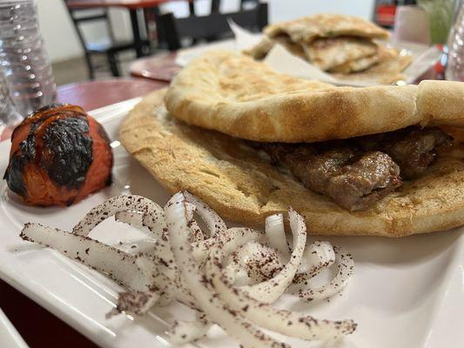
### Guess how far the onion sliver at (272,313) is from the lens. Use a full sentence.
As far as I can tell, the onion sliver at (272,313) is 0.263 m from the camera.

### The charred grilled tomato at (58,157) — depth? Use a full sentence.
The charred grilled tomato at (58,157) has a depth from the camera of 0.331 m.

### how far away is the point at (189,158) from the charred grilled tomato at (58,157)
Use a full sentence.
In the real scene, the charred grilled tomato at (58,157) and the point at (189,158) are separated by 0.069 m, point to point.

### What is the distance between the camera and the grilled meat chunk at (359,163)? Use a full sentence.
In this image, the depth of the grilled meat chunk at (359,163) is roughly 0.311 m.

